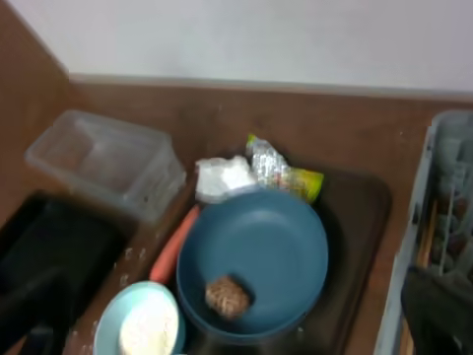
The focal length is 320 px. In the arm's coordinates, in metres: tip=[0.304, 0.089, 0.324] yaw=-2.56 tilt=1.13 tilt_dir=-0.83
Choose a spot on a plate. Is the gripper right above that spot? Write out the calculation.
Plate: pixel (257, 250)
Spot straight below the gripper: below the image
Error right in the image ≈ -0.080 m
Error up in the image ≈ 0.173 m
Image right, in the arm's axes = (cos(yaw), sin(yaw)) = (cos(-2.56), sin(-2.56)) = (-0.836, -0.549)
Image up, in the arm's axes = (-sin(yaw), cos(yaw)) = (0.549, -0.836)
Move = error right × image right + error up × image up = -0.080 × (-0.836, -0.549) + 0.173 × (0.549, -0.836) = (0.162, -0.101) m
Target = tip + move = (0.304, 0.089) + (0.162, -0.101) = (0.466, -0.012) m
Distance to move = √(0.162² + (-0.101)²) = 0.191 m
Lined up (within 0.02 m)? 0.191 ≥ 0.02, so no
